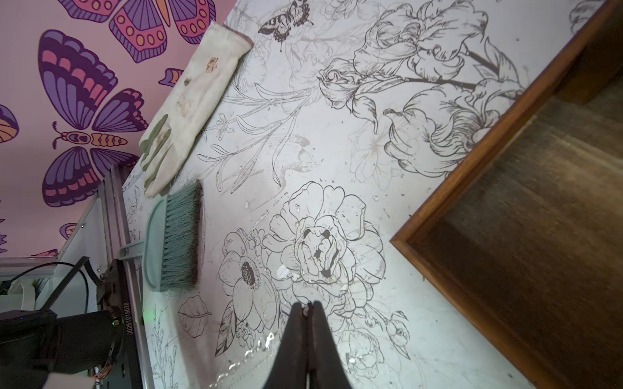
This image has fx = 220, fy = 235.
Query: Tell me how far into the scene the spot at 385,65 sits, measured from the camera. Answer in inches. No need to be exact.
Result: 7 in.
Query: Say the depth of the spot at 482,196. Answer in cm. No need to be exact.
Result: 13 cm.
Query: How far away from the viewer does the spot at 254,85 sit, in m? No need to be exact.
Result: 0.28 m.
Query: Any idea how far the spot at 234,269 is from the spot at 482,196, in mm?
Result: 218 mm.
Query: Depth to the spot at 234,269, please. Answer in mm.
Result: 229 mm.
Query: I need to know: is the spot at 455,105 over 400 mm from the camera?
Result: No.
